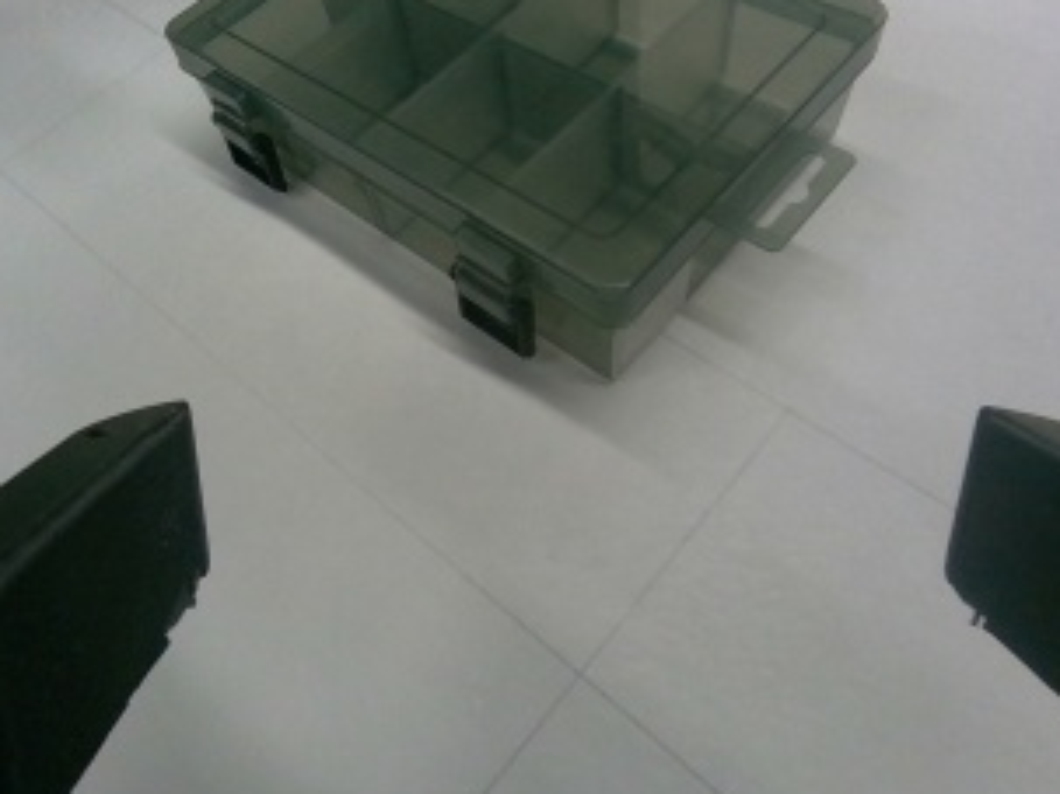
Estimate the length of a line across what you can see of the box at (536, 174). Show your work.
Physical size ≈ 19.2 cm
Opposite edges: (257, 174), (841, 174)
Apparent size = 841 - 257 = 584 px
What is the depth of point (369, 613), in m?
0.201
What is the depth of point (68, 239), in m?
0.284
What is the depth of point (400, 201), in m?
0.224
